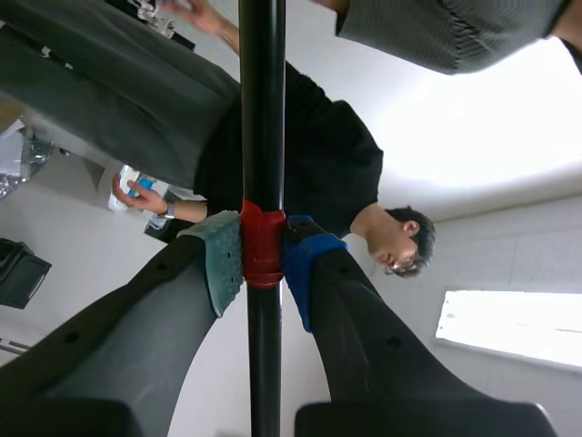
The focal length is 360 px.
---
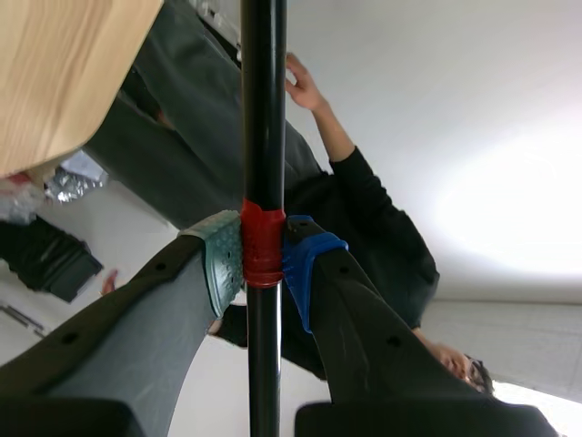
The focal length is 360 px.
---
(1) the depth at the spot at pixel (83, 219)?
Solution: It's roughly 219 cm from the lens.
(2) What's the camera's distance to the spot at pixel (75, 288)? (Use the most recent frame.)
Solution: Looks like 204 cm.
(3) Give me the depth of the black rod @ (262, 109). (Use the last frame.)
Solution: 11 cm from the camera.
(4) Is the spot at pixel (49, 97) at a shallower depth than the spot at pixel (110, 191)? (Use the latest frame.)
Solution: yes
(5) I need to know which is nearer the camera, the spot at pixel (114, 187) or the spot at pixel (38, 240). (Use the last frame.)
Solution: The spot at pixel (38, 240), it seems.
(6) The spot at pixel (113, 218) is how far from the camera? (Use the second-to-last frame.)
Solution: I'd estimate 227 cm.
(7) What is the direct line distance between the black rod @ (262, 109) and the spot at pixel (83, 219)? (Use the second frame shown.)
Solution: They're about 246 cm apart.
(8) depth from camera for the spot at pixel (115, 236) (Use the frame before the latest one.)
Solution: I'd say 229 cm.
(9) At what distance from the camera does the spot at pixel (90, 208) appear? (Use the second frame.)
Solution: It's roughly 220 cm from the lens.
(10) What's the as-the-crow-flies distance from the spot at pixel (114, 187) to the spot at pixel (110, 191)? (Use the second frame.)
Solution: About 4 cm, straight-line.
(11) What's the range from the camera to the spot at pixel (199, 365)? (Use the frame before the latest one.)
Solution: It's roughly 251 cm from the lens.
